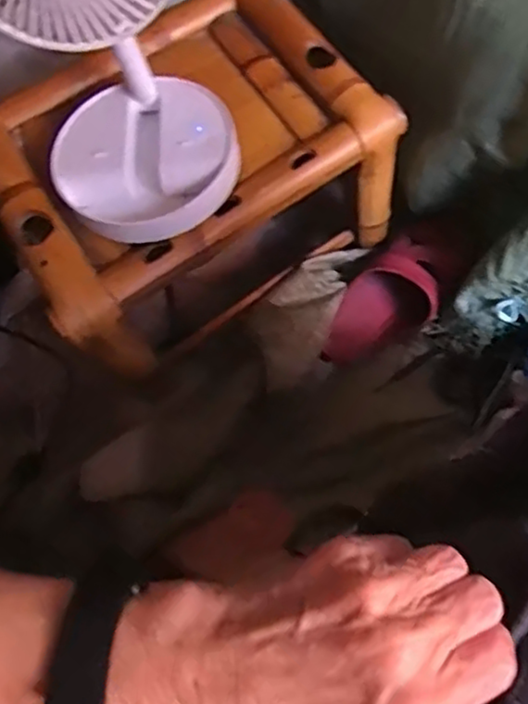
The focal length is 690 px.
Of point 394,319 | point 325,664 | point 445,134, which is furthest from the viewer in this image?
point 394,319

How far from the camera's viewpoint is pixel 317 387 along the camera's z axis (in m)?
0.80

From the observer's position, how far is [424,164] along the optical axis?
69.7 centimetres

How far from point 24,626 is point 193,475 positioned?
0.45 meters

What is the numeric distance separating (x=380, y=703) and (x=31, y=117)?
0.61 meters

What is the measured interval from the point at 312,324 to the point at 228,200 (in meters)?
0.21

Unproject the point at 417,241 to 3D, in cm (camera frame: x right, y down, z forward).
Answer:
(17.8, -12.9, 78.6)

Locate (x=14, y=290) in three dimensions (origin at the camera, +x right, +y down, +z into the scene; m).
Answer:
(-0.298, -0.076, 0.841)

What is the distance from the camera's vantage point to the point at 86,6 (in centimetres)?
46.8

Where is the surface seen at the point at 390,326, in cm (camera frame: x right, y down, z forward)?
(14.8, -3.1, 80.6)

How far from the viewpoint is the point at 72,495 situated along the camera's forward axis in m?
0.75

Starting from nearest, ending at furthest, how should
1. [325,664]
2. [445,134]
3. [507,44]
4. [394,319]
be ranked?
1. [325,664]
2. [507,44]
3. [445,134]
4. [394,319]

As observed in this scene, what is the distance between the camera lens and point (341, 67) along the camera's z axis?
2.105 ft

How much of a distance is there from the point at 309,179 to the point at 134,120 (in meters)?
0.18

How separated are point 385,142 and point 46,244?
324 millimetres

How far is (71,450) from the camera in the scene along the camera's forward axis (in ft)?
2.55

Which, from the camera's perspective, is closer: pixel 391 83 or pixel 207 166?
pixel 207 166

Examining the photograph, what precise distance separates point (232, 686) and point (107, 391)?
547 mm

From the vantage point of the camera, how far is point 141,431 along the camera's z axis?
761 millimetres

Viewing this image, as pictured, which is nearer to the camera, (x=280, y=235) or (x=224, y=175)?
(x=224, y=175)

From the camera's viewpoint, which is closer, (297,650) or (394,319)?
(297,650)

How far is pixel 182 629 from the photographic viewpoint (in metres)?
0.28

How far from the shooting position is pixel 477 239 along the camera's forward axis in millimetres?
850
